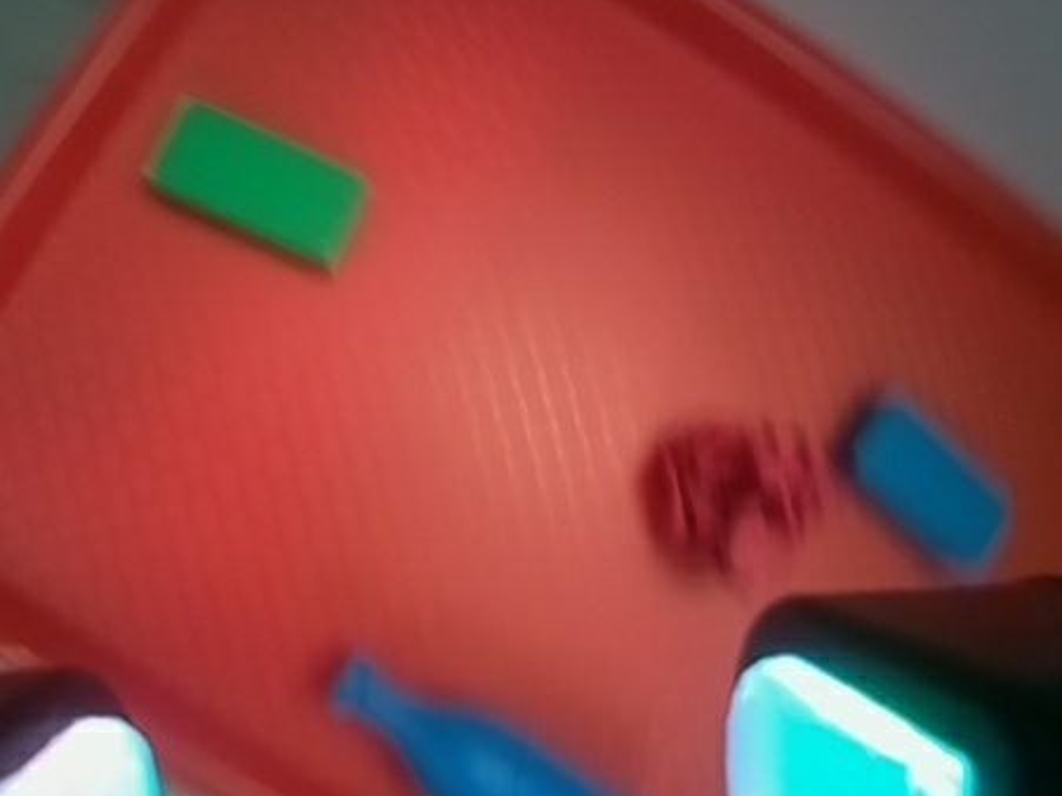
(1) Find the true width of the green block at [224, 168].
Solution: 3.0 cm
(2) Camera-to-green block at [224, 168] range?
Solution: 22.9 cm
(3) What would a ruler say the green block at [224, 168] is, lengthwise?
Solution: 6.2 cm
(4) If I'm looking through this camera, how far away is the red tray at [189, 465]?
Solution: 23.4 cm
